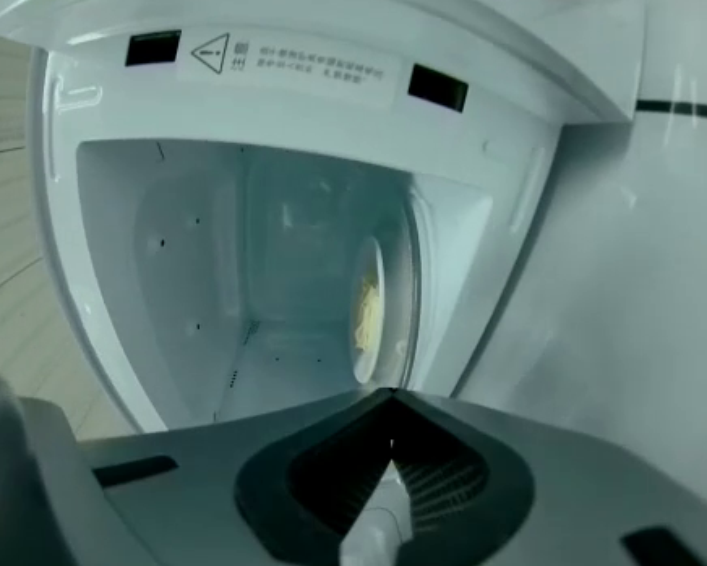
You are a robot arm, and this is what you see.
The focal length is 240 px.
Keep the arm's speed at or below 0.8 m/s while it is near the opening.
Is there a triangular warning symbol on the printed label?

Yes, the label has a triangle with an exclamation mark.

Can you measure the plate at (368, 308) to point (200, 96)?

18.7 centimeters

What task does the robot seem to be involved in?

Microwaving a plate of food

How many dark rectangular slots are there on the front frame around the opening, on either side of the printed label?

There are two dark slots.

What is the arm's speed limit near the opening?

0.8 m/s

